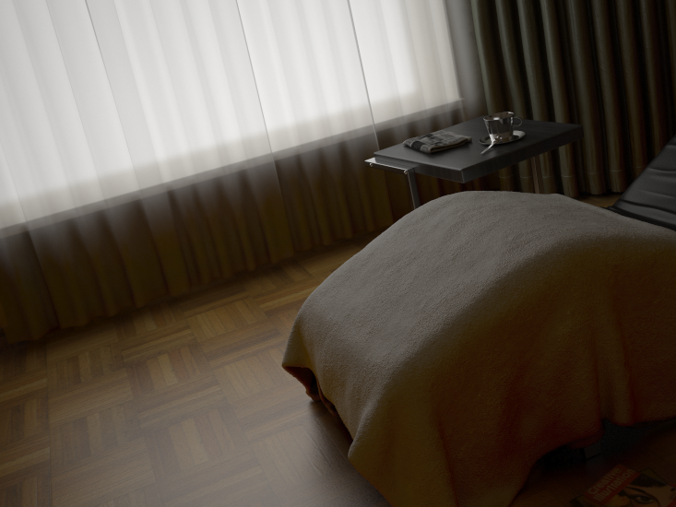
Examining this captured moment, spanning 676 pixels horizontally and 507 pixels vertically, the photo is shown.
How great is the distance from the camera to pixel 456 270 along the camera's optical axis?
181cm

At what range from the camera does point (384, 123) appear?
3.50 metres

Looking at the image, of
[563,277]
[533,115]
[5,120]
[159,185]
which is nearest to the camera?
[563,277]

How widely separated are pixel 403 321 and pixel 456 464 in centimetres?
32

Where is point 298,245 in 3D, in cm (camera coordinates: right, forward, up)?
(-17, 351, 3)

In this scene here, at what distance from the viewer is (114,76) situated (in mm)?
3037

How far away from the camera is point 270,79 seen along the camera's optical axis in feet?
10.7

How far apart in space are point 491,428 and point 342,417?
1.14ft

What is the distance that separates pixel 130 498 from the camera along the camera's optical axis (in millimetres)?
2121

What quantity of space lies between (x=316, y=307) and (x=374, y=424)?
49 centimetres

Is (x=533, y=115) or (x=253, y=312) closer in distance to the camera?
(x=253, y=312)

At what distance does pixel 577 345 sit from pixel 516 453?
0.27 meters

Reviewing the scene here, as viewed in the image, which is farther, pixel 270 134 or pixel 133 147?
pixel 270 134

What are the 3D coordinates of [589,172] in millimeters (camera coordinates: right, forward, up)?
(1072, 3407, 343)

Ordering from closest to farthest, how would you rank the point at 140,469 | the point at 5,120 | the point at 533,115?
1. the point at 140,469
2. the point at 5,120
3. the point at 533,115

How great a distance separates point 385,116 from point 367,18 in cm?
42

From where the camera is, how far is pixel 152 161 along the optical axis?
3.17 metres

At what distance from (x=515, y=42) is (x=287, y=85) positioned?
984mm

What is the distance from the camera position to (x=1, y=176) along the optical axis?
3043mm

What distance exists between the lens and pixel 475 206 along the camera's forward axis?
6.76ft

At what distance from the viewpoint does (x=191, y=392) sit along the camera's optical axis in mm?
2591

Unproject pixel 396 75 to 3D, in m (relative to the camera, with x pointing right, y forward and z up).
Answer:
(0.25, 3.43, 0.76)

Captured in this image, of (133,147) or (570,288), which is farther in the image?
(133,147)
